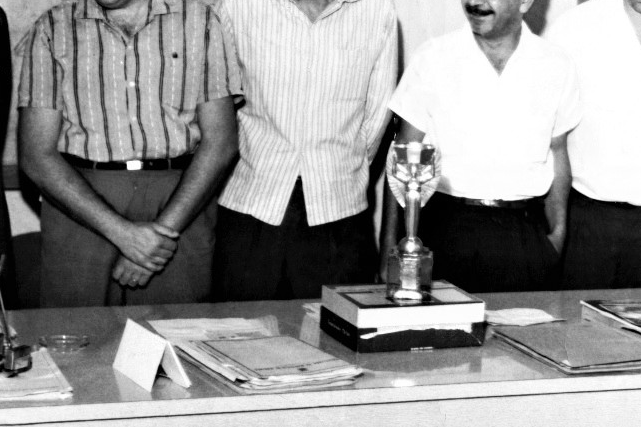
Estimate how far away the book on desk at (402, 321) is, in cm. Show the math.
Edges: (319, 319), (486, 313)
True size ≈ 32.9 cm
Apparent size = √((486 - 319)² + (319 - 313)²) = 167 px
Focal length ≈ 1320 px
Depth = focal length × true size / apparent size = 1320 × 32.9 / 167 = 260.0 cm
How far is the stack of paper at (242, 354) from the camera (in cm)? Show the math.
Edges: (147, 322), (363, 372)
True size ≈ 39.8 cm
Apparent size = √((363 - 147)² + (372 - 322)²) = 222 px
Depth = focal length × true size / apparent size = 1320 × 39.8 / 222 = 236.6 cm
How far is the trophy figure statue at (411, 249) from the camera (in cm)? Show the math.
Edges: (414, 141), (410, 302)
True size ≈ 32.7 cm
Apparent size = √((414 - 410)² + (302 - 141)²) = 161 px
Depth = focal length × true size / apparent size = 1320 × 32.7 / 161 = 268.1 cm
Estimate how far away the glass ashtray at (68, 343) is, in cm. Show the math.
Edges: (40, 343), (89, 343)
True size ≈ 9.2 cm
Apparent size = 89 - 40 = 49 px
Depth = focal length × true size / apparent size = 1320 × 9.2 / 49 = 247.8 cm
